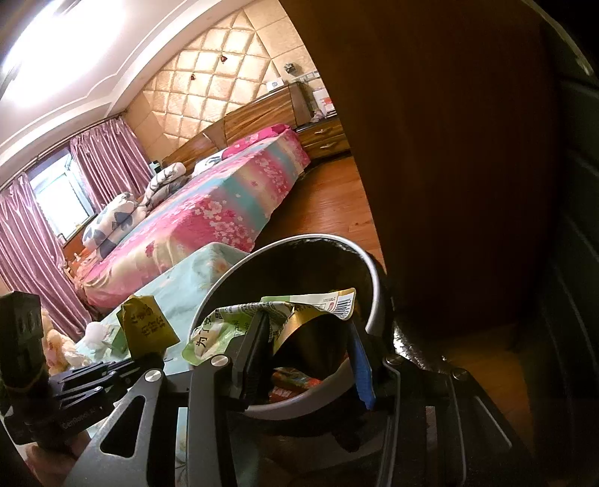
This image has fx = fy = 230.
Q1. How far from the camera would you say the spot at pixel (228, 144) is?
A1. Approx. 2052mm.

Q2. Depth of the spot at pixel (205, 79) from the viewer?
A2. Approx. 1729mm.

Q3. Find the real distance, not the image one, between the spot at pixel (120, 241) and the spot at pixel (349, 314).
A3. Approx. 1758mm.

